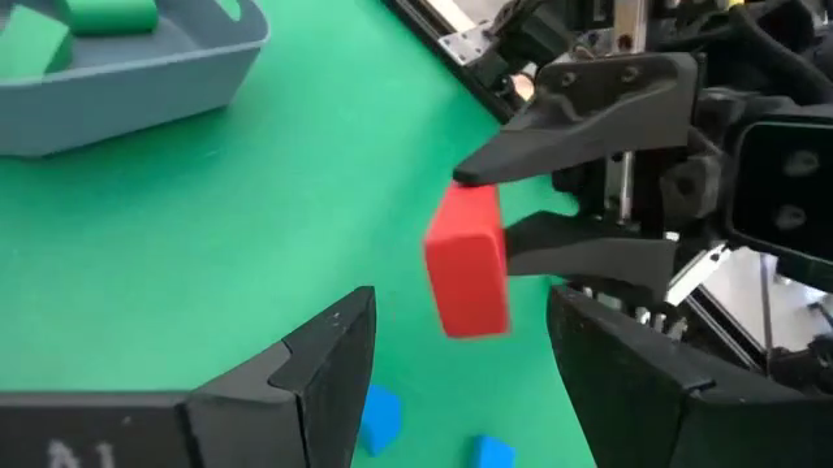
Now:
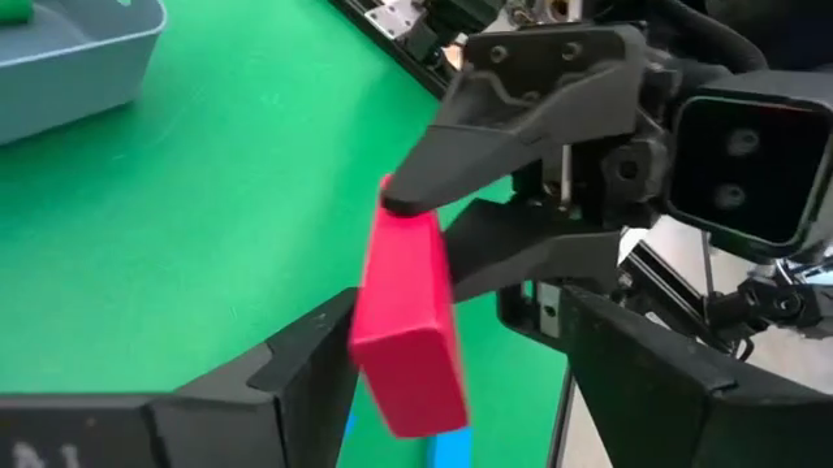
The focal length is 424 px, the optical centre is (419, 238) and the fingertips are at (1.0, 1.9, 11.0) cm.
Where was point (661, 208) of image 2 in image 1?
[722, 232]
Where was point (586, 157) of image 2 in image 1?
[649, 180]
